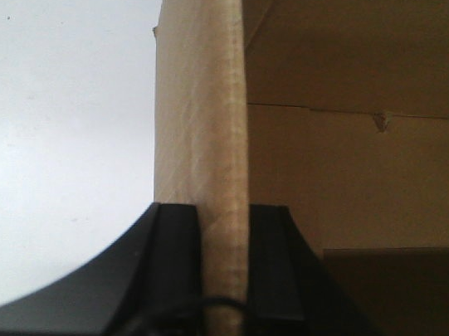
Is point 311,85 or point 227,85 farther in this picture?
point 311,85

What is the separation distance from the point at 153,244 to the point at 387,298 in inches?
13.25

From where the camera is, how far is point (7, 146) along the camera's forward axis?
1.446 ft

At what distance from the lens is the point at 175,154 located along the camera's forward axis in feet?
0.526

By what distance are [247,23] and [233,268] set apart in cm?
23.2

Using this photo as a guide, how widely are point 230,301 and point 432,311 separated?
0.356m

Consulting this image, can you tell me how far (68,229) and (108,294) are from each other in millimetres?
382

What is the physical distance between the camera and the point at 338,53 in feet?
1.025

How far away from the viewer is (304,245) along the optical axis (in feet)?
0.316

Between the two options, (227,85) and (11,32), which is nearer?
(227,85)

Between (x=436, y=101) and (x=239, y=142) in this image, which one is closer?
(x=239, y=142)

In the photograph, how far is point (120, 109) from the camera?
48.7 centimetres

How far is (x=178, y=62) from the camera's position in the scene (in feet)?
0.533

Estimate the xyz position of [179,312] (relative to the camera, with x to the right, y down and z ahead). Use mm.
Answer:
(-8, 27, 77)

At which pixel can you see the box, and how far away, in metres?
[222,110], 0.095 metres

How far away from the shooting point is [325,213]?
36.9cm

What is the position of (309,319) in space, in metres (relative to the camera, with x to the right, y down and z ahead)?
(0.014, 0.025, 0.071)

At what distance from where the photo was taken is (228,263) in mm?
85
